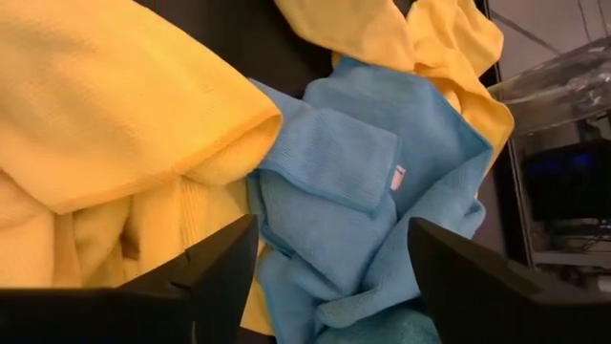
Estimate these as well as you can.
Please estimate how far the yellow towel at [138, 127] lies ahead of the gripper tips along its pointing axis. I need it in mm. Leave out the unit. 38
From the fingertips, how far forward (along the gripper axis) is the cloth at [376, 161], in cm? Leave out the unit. 13.2
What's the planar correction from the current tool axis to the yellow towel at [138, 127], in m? left: 0.085, up: 0.027
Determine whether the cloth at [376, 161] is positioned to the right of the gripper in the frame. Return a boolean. true
